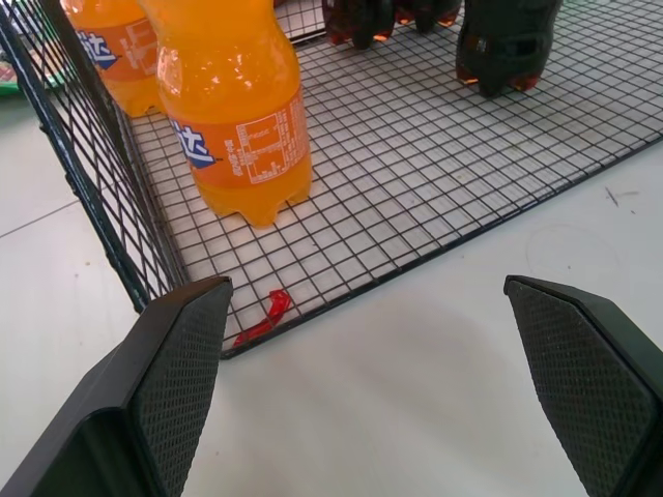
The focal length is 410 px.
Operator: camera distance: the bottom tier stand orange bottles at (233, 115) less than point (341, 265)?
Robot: yep
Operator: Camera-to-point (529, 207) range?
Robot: 20.8cm
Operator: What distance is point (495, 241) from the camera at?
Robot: 19.7cm
